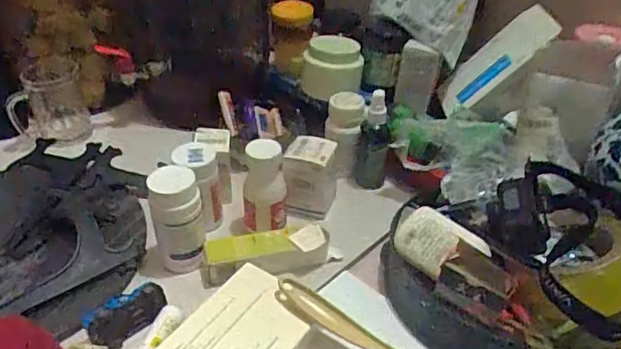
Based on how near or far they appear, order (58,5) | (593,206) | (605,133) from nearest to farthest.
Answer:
(593,206), (605,133), (58,5)

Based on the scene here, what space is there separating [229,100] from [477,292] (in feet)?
1.41

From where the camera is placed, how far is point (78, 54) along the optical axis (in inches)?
29.38

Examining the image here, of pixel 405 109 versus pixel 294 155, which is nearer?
pixel 294 155

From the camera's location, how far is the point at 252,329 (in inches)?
19.18

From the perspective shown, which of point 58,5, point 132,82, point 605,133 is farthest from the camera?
point 132,82

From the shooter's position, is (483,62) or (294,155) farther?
(483,62)

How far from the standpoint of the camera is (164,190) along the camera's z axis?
1.715ft

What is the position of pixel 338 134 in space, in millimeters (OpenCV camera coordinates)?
(36, -51, 695)

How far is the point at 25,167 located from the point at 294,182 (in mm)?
346

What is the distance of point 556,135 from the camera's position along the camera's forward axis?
0.62m

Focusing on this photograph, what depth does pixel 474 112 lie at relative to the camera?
701 millimetres

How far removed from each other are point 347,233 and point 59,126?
41.6cm

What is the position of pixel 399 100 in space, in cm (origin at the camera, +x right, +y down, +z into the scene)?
(12.4, -10.3, 75.8)

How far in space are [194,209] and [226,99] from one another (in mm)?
249

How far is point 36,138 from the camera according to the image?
0.72 meters

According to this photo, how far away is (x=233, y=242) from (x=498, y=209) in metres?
0.28

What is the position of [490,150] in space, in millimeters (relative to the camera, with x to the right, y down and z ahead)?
(216, -29, 653)

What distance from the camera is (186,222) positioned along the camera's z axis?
1.793 feet

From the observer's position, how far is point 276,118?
2.610 ft

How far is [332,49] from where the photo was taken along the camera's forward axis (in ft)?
2.42

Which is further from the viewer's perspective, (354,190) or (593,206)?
(354,190)

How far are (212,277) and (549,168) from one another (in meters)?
0.36
